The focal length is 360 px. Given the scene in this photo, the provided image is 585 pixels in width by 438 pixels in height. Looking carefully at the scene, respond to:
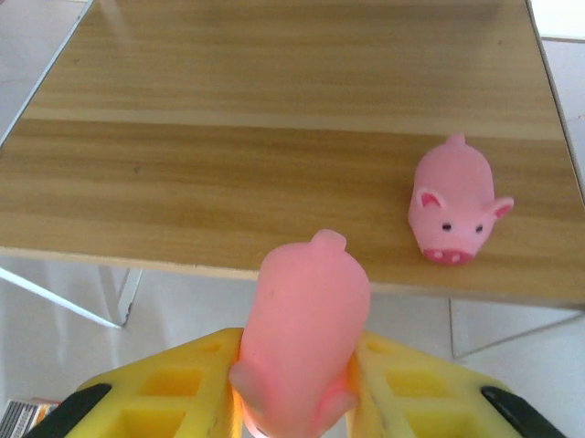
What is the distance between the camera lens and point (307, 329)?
76 millimetres

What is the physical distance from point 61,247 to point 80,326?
185 mm

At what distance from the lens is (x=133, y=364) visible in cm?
7.1

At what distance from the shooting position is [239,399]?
0.078 metres

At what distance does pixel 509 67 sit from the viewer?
0.193m

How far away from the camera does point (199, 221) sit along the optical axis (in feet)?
0.533

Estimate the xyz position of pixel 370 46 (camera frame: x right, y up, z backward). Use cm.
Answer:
(4.7, 10.1, -20.9)

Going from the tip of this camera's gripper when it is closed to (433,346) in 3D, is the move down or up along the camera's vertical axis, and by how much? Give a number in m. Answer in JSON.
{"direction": "down", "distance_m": 0.066}

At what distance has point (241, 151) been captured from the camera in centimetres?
18.0

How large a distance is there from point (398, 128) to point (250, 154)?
0.246 feet

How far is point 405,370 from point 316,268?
2.8 cm

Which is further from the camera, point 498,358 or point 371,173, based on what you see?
point 498,358

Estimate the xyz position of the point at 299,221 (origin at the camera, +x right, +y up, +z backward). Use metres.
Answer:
(0.004, -0.001, -0.158)

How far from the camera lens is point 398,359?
2.87 inches

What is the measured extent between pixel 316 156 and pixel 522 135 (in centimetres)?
9.9

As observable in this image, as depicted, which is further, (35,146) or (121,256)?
(35,146)

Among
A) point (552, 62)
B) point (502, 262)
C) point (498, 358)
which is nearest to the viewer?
point (502, 262)

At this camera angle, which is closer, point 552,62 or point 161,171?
point 161,171

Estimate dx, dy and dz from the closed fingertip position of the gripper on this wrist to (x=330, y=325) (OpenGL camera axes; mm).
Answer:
(7, 11, 16)

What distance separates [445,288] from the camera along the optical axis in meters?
0.140

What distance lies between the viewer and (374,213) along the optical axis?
0.157 m

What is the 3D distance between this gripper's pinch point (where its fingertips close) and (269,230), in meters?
0.071

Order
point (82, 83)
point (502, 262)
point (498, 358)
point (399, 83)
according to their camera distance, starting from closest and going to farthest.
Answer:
point (502, 262)
point (399, 83)
point (82, 83)
point (498, 358)

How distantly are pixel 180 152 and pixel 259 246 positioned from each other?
0.226ft

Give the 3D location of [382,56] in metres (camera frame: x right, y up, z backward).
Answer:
(0.052, 0.093, -0.204)

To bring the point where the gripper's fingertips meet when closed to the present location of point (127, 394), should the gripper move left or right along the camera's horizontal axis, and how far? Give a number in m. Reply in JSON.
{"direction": "left", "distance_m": 0.029}

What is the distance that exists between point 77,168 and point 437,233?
175 millimetres
